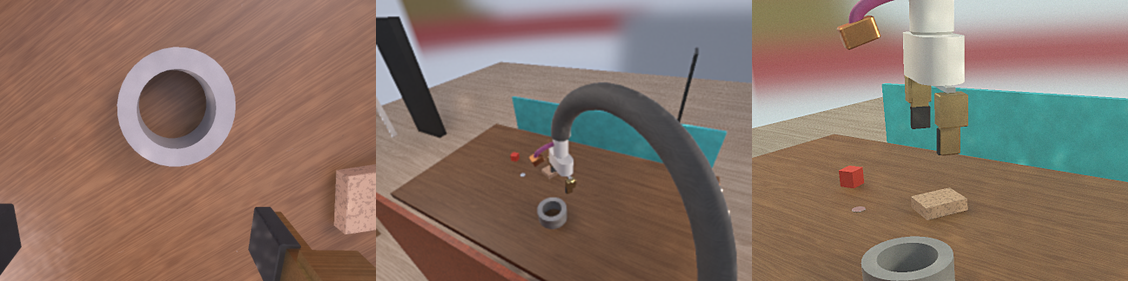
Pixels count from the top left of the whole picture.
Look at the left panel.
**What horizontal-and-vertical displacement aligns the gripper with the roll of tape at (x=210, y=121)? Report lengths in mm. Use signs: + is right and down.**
63, -14

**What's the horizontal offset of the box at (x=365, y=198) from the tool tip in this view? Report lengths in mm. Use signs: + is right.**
254

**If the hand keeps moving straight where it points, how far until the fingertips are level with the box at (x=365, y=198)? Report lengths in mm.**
182

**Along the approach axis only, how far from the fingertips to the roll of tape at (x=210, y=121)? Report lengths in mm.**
165

